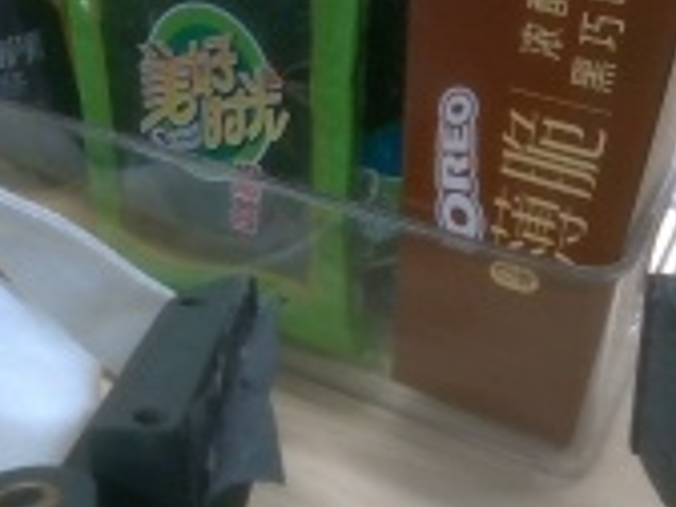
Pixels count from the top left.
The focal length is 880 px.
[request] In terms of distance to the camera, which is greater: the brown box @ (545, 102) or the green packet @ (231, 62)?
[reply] the green packet
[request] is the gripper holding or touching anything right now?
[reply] No, the gripper doesn't appear to be holding anything.
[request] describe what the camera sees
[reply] A clear plastic bin holding a green snack packet and a brown Oreo box sits on a light wood-look surface, with black gripper parts in the foreground.
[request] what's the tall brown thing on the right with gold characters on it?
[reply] An Oreo box
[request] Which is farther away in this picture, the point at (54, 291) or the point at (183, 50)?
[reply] the point at (183, 50)
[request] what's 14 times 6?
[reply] 84
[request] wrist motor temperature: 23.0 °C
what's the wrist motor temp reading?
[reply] 23.0 °C
